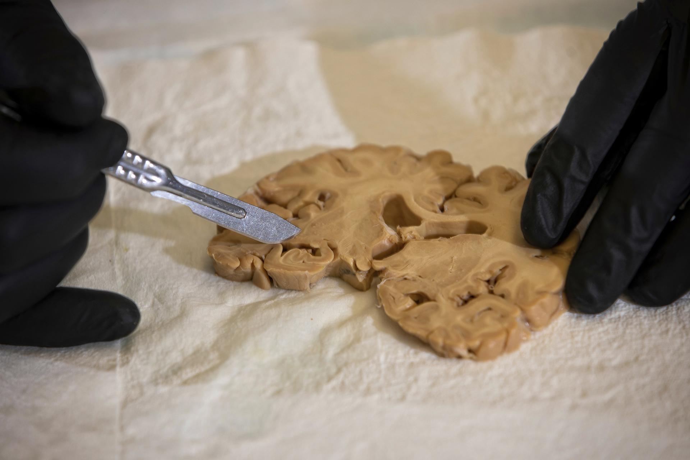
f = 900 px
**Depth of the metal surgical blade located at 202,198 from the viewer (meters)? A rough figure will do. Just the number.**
0.30

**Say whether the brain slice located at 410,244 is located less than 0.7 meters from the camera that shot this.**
Yes.

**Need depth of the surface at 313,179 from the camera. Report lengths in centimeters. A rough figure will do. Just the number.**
34

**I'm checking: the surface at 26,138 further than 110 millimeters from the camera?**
Yes.

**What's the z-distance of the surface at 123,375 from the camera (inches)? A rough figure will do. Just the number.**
11

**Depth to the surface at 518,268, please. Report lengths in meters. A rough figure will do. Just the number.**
0.29

